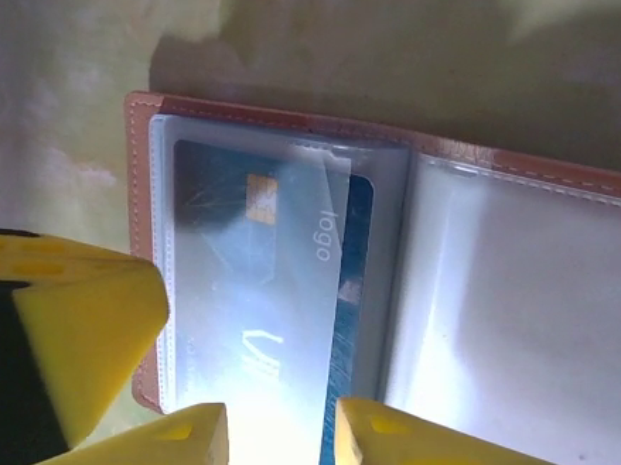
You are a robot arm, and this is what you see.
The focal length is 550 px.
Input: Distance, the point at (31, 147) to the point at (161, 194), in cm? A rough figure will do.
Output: 7 cm.
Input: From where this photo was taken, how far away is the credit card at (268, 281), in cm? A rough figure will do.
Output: 13 cm.
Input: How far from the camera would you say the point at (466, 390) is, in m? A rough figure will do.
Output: 0.11 m.
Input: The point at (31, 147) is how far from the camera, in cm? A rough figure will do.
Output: 19 cm.
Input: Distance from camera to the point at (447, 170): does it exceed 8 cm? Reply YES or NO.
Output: YES.
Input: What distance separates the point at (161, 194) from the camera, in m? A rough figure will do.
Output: 0.15 m.
